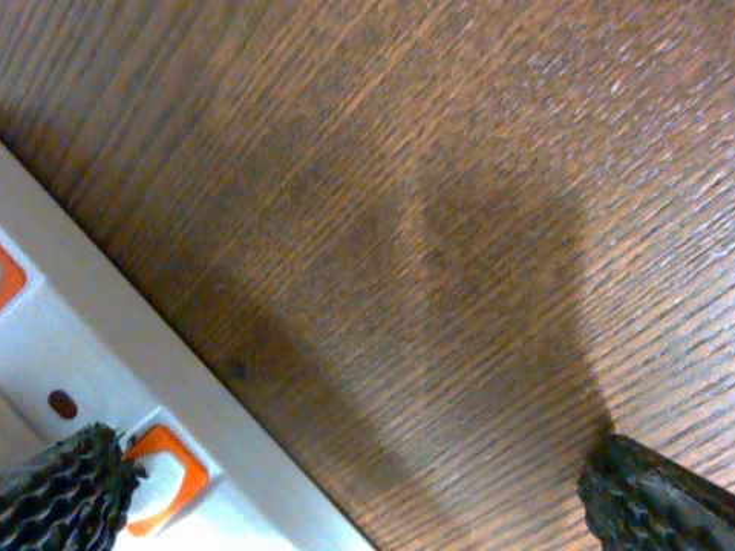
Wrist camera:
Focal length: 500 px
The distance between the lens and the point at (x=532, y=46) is 8.2cm.
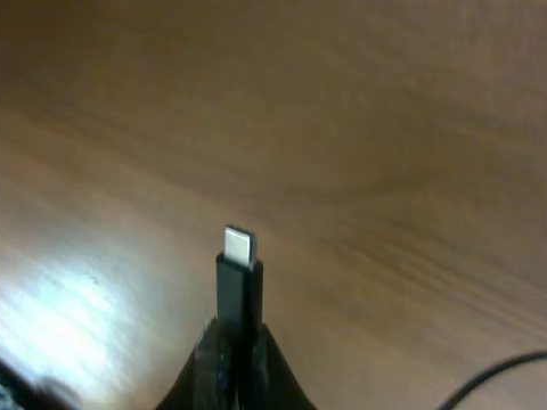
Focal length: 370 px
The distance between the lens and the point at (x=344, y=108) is 37.6cm.
